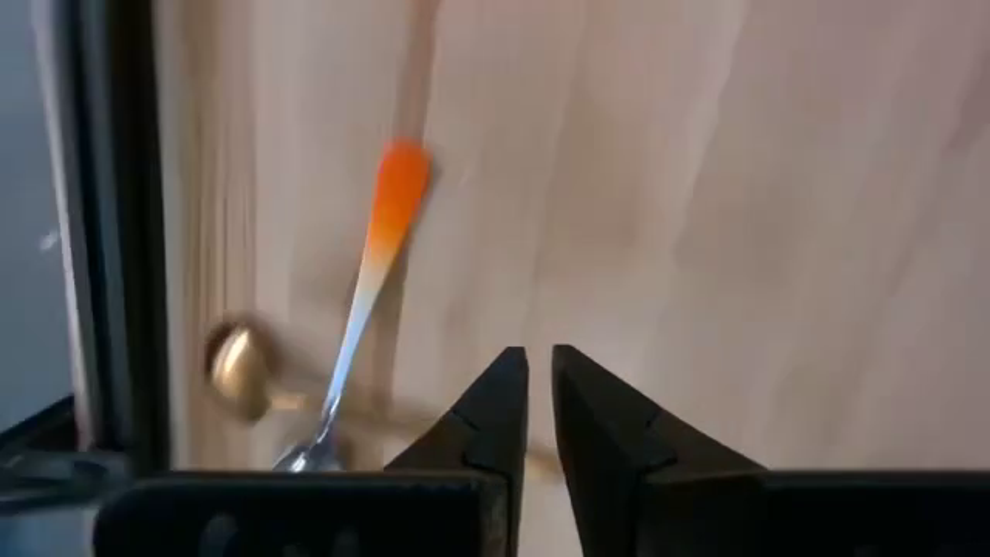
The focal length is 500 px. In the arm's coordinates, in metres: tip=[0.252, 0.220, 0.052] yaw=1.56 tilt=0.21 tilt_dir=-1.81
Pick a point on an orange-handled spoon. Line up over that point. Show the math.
Orange-handled spoon: pixel (379, 232)
Going straight down, the gripper lands at: (566, 292)
Error right in the picture ≈ -0.061 m
Error up in the picture ≈ 0.017 m
Picture right, in the arm's axes = (cos(yaw), sin(yaw)) = (cos(1.56), sin(1.56)) = (0.011, 1.000)
Picture up, in the arm's axes = (-sin(yaw), cos(yaw)) = (-1.000, 0.011)
Move = error right × picture right + error up × picture up = -0.061 × (0.011, 1.000) + 0.017 × (-1.000, 0.011) = (-0.018, -0.061) m
Target = tip + move = (0.252, 0.220) + (-0.018, -0.061) = (0.234, 0.159) m
Length of the move = √((-0.018)² + (-0.061)²) = 0.064 m
Lined up to begin with (within 0.02 m)? 0.064 ≥ 0.02, so no
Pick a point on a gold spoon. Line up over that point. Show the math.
Gold spoon: pixel (240, 370)
Going straight down, the gripper lands at: (566, 292)
Error right in the picture ≈ -0.121 m
Error up in the picture ≈ -0.037 m
Picture right, in the arm's axes = (cos(yaw), sin(yaw)) = (cos(1.56), sin(1.56)) = (0.011, 1.000)
Picture up, in the arm's axes = (-sin(yaw), cos(yaw)) = (-1.000, 0.011)
Move = error right × picture right + error up × picture up = -0.121 × (0.011, 1.000) + (-0.037) × (-1.000, 0.011) = (0.036, -0.121) m
Target = tip + move = (0.252, 0.220) + (0.036, -0.121) = (0.288, 0.099) m
Length of the move = √(0.036² + (-0.121)²) = 0.126 m
Lined up to begin with (within 0.02 m)? 0.126 ≥ 0.02, so no
